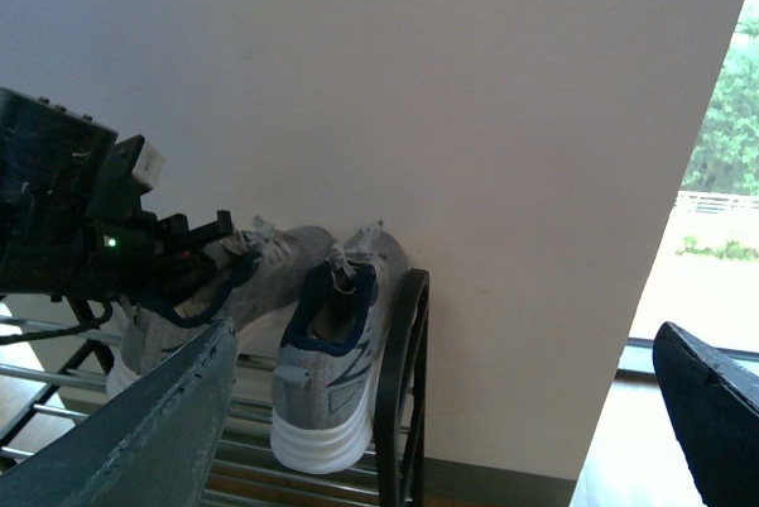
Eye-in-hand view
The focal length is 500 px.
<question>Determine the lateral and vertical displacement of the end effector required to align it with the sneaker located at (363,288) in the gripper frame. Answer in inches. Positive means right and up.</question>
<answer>-2, -8</answer>
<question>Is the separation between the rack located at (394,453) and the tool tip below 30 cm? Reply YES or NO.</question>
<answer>NO</answer>
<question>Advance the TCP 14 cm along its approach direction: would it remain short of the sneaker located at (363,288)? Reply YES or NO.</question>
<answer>YES</answer>
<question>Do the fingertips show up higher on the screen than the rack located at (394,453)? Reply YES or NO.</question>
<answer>YES</answer>
